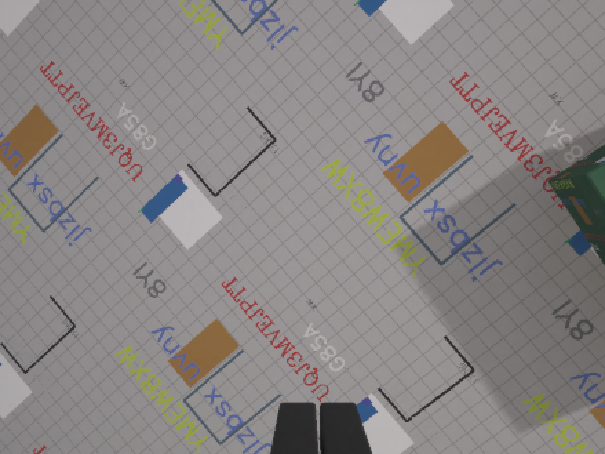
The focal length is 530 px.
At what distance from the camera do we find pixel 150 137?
0.990ft

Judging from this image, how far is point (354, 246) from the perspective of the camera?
28.6 centimetres

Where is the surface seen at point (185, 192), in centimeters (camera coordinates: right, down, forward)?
(-6.6, -1.9, 30.0)

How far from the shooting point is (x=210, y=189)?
0.976 feet

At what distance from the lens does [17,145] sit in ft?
1.034

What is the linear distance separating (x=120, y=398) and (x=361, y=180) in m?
0.191

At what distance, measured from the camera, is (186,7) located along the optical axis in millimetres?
296

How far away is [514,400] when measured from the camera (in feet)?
0.903

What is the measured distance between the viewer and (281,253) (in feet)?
0.959

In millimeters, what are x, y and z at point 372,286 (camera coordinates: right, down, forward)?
(38, 32, 285)

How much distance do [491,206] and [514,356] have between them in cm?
8.0

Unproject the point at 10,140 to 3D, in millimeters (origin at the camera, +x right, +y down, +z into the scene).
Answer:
(-173, -51, 316)

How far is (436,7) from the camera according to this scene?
0.275m

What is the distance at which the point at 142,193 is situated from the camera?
0.304 meters
